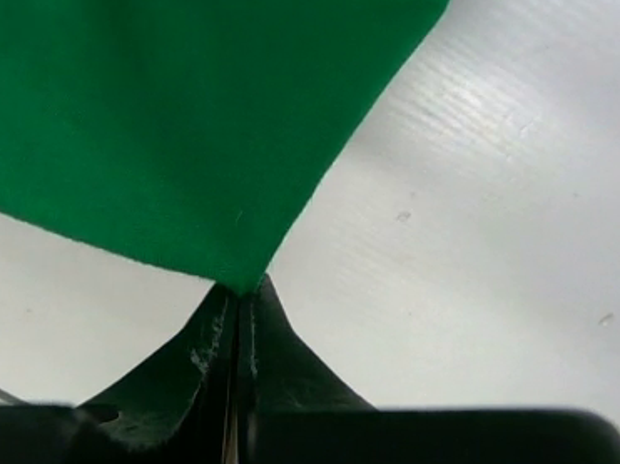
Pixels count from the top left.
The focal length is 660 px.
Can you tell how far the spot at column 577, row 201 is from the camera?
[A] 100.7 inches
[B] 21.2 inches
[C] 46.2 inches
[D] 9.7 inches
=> D
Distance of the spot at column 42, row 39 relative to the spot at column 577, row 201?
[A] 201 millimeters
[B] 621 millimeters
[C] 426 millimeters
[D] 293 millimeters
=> A
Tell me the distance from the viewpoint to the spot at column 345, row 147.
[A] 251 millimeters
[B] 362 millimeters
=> A
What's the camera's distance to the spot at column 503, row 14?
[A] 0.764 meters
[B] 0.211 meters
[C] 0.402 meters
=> B
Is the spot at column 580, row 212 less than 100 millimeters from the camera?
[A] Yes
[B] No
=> B
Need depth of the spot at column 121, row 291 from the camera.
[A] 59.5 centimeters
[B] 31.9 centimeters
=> B
